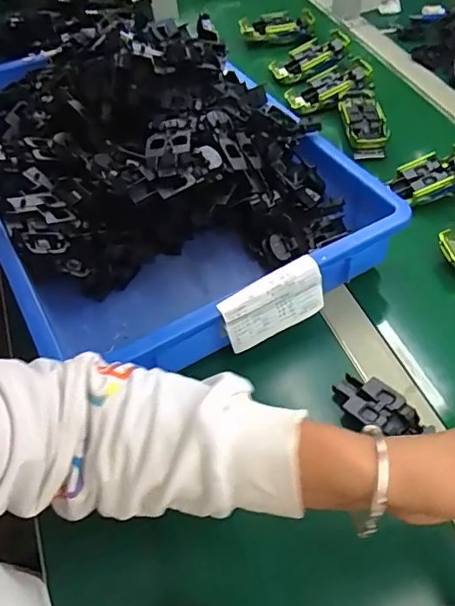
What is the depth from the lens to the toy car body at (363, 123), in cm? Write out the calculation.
Edge pixels: (356, 94), (375, 160)
True size across the view ≈ 9.7 cm
Apparent size = √((375 - 356)² + (160 - 94)²) = 69 px
Focal length ≈ 510 px
Distance from the camera = focal length · true size / apparent size = 510 · 9.7 / 69 = 71.7 cm
